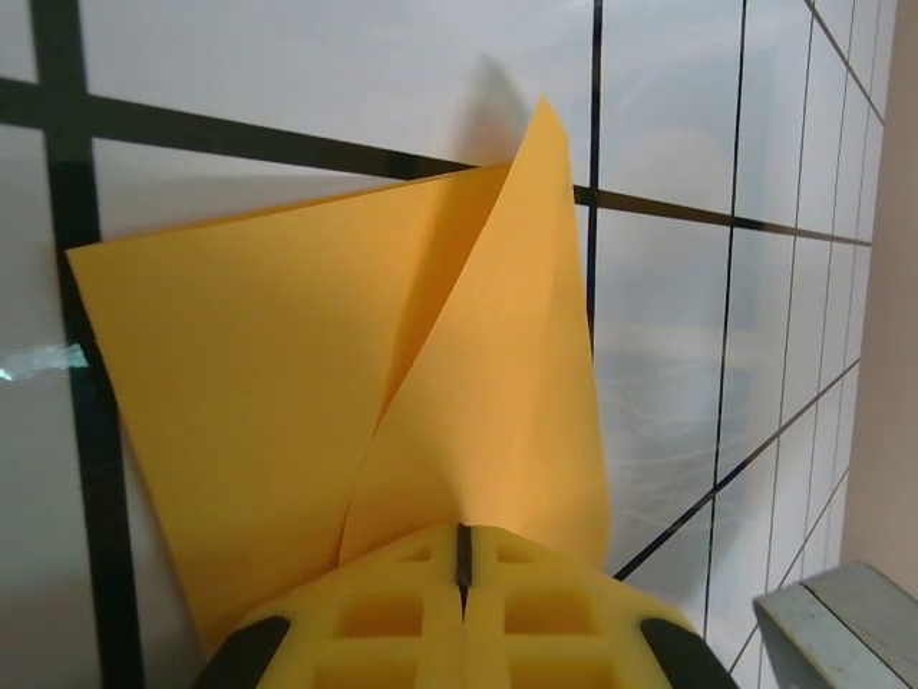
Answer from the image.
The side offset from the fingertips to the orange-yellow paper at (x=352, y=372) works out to 1.6 cm left.
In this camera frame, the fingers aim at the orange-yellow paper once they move up.
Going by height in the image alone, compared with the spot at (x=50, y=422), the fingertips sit lower.
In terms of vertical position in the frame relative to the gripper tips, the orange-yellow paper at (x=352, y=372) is further up.
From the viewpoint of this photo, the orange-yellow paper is 8.0 cm away.
